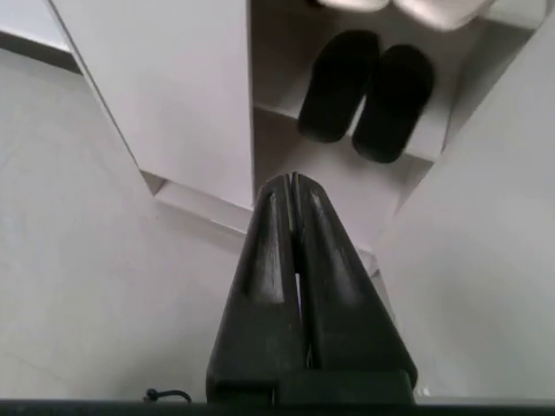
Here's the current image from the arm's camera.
1. The surface at column 47, row 282 closer than the surface at column 199, row 24?
Nope
2. Quick one: depth of the surface at column 115, row 199?
Approximately 99.3 centimetres
3. From the camera's viewpoint, is the surface at column 539, row 268 closer in than the surface at column 112, row 87?
Yep
